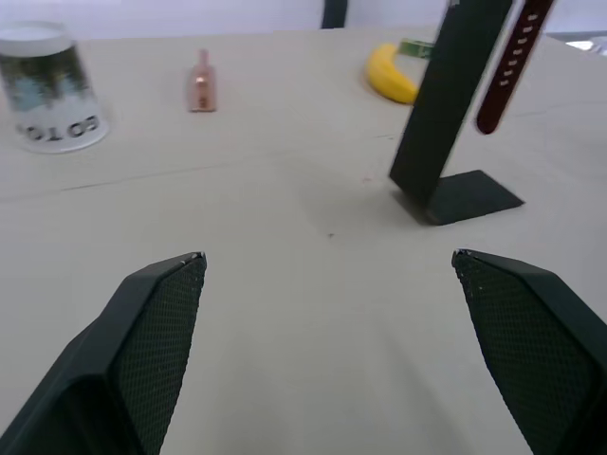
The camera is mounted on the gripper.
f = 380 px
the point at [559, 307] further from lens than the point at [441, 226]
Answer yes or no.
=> no
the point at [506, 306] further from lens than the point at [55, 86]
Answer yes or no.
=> no
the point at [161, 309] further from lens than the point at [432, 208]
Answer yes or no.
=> no
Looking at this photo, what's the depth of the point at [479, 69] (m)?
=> Approximately 0.216m.
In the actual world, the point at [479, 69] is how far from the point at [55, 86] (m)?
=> roughly 0.336m
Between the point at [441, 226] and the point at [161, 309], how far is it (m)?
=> My estimate is 0.279m.
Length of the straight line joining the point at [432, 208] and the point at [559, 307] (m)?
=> I get 0.260m.
